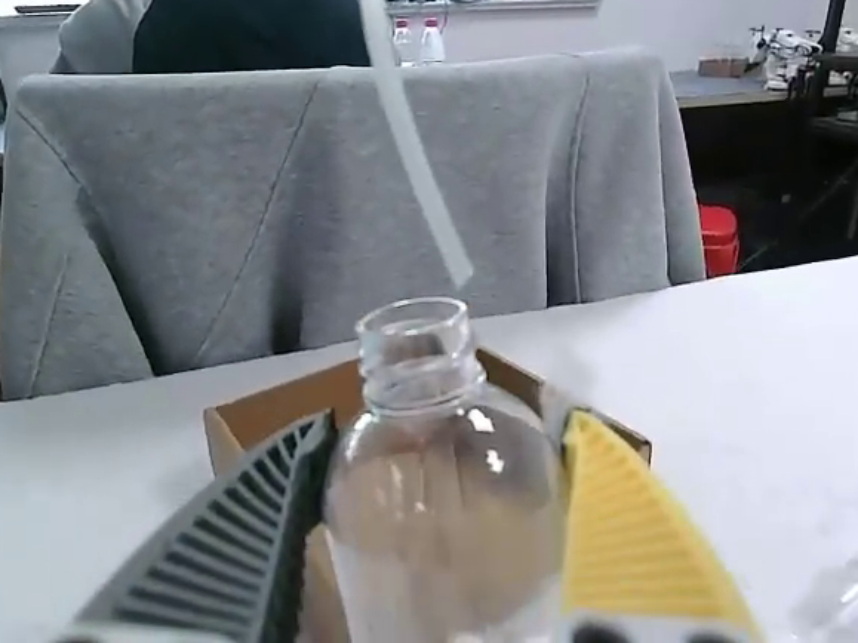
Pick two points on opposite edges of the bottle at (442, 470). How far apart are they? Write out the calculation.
Real span ≈ 3.9 cm
Opposite edges: (331, 470), (560, 470)
Span in pixels = 560 − 331 = 229 px
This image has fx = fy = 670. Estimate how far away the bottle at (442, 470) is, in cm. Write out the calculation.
Distance from the camera = focal length × real span / span in pixels = 670 × 3.9 / 229 = 11.4 cm
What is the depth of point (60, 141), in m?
0.43
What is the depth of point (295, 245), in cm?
48.6
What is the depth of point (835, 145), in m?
1.83
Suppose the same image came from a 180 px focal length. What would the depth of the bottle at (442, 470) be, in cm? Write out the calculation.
Distance from the camera = focal length × real span / span in pixels = 180 × 3.9 / 229 = 3.1 cm
